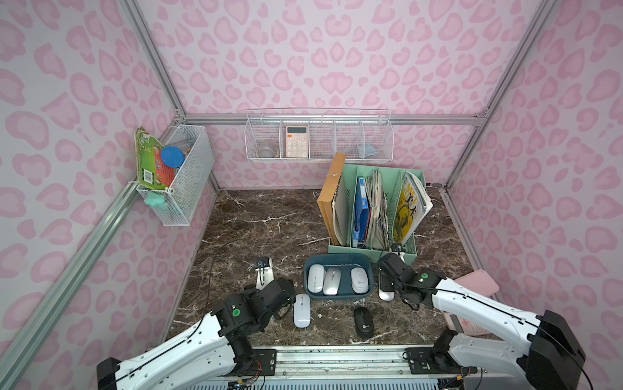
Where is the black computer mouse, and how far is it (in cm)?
(364, 324), 79.7 cm
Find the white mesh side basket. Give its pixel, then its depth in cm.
(177, 204), 73.7 cm
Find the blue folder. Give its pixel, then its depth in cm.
(361, 213), 86.9 cm
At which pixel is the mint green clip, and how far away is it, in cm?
(153, 199), 64.2 cm
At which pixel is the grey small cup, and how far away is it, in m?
(370, 150), 1.022 m
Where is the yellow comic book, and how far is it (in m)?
(415, 202), 0.854 m
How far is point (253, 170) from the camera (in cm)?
118.9
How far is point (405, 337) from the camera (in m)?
0.795
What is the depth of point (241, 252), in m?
1.003
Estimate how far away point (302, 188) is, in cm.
125.3
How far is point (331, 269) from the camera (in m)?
0.928
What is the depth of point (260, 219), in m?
1.112
